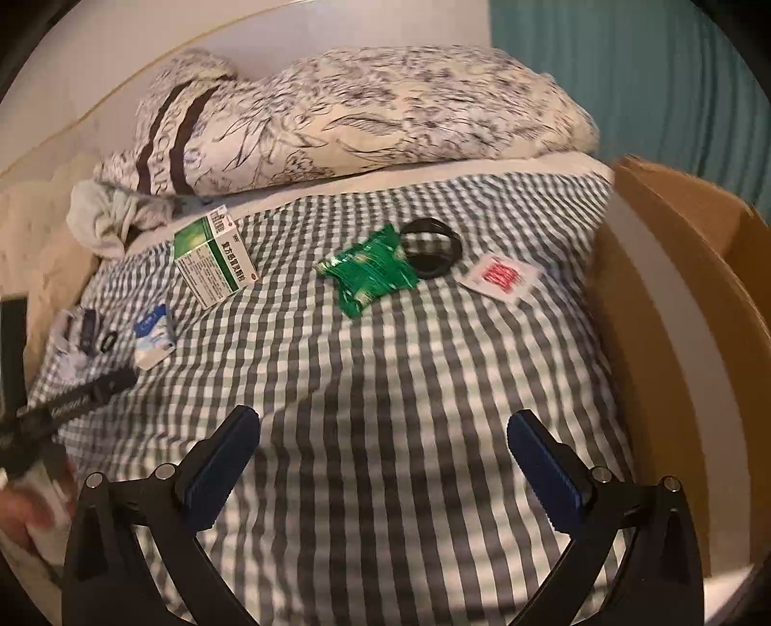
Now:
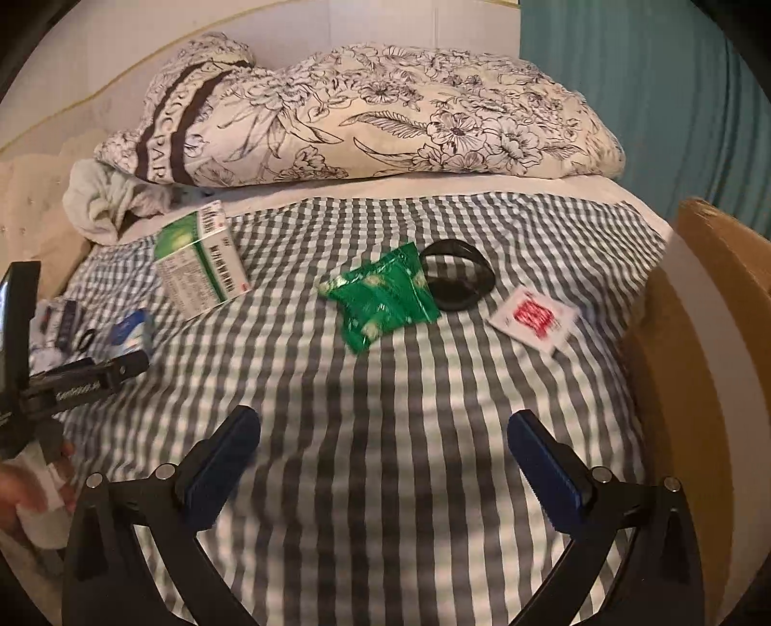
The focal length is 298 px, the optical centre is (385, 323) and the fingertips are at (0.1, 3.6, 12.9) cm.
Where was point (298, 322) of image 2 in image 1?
[301, 299]
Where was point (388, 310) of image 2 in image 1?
[375, 281]
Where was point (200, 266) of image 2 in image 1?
[215, 261]
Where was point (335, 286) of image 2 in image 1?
[330, 266]
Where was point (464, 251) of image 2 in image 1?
[436, 228]
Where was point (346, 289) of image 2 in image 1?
[339, 267]
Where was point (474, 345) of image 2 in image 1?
[450, 303]
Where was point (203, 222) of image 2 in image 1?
[213, 224]
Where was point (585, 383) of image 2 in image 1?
[546, 324]
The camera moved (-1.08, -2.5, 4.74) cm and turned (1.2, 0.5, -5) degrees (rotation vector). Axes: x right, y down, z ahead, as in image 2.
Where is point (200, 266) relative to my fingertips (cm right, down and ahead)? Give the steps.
Same point in image 1: (215, 261)
Lens distortion: too large to triangulate
Estimated depth ≈ 22.7 cm
Right of the camera ≈ -16.6 cm
Down from the camera ≈ -5.1 cm
From the fingertips = (right, down, depth) - fingertips = (-16.6, -5.1, 22.7) - (0.1, 3.6, 12.9) = (-16.7, -8.7, 9.8) cm
Between the fingers? no
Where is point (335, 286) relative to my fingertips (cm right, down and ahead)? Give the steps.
Same point in image 1: (330, 266)
Lens distortion: too large to triangulate
Estimated depth ≈ 23.0 cm
Right of the camera = (x - centre x) * depth / focal length = (335 - 385) * 23.0 / 298 = -3.9 cm
Down from the camera = (y - centre y) * depth / focal length = (286 - 323) * 23.0 / 298 = -2.9 cm
From the fingertips = (right, down, depth) - fingertips = (-3.9, -2.9, 23.0) - (0.1, 3.6, 12.9) = (-4.0, -6.5, 10.1) cm
Between the fingers? no
